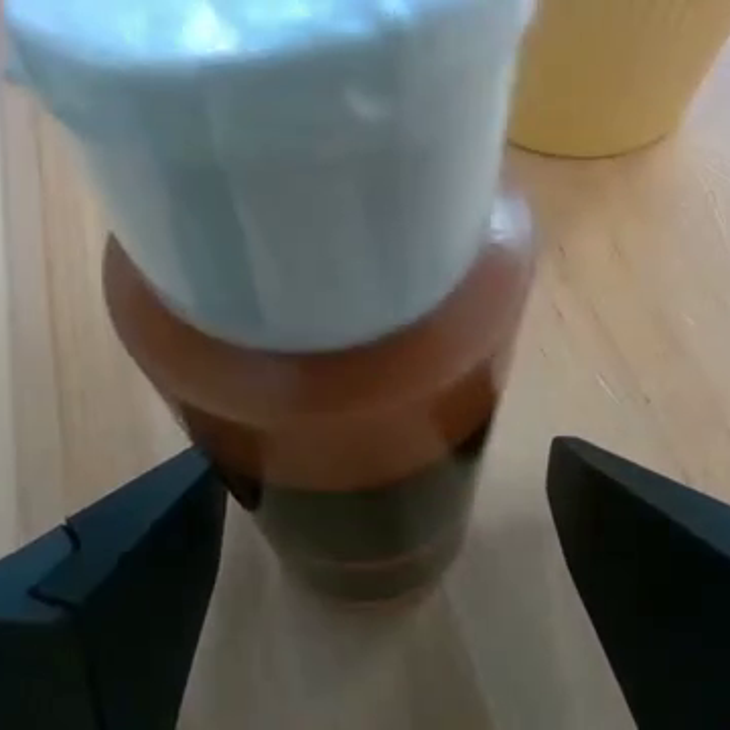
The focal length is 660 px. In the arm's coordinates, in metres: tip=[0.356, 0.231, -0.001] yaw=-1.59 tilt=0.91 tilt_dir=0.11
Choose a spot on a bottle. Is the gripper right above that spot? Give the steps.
Bottle: pixel (303, 323)
Going straight down, the gripper lands at: (410, 493)
Gap right in the image: about -0.003 m
Gap up in the image: about -0.014 m (measured parallel to the ground, though from here the point appears above the landing spot)
Image right, in the arm's axes = (cos(yaw), sin(yaw)) = (cos(-1.59), sin(-1.59)) = (-0.019, -1.000)
Image up, in the arm's axes = (-sin(yaw), cos(yaw)) = (1.000, -0.019)
Move = gap right * image right + gap up * image up = -0.003 * (-0.019, -1.000) + (-0.014) * (1.000, -0.019) = (-0.014, 0.003) m
New position = tip + move = (0.356, 0.231) + (-0.014, 0.003) = (0.342, 0.234) m
Distance to move = sqrt((-0.014)^2 + 0.003^2) = 0.014 m
Lined up (within 0.02 m)? 0.014 < 0.02, so yes
